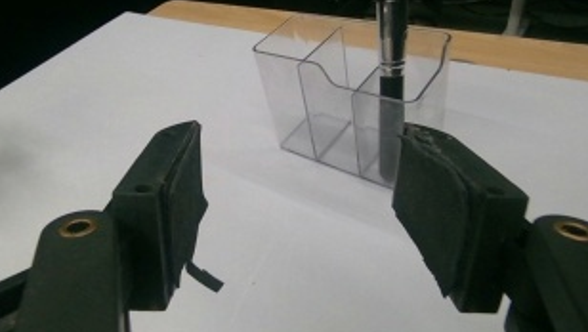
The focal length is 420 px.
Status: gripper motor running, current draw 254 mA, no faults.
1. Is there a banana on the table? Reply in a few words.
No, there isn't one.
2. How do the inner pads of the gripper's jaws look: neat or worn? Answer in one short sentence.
The inner pads look worn, with rough, fraying edges.
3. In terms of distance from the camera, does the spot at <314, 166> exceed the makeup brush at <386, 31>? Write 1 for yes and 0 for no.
1
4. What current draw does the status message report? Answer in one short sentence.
The reported current draw is 254 mA.
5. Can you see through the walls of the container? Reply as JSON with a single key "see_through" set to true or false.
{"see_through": true}
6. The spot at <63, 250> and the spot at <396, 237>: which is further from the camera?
the spot at <396, 237>
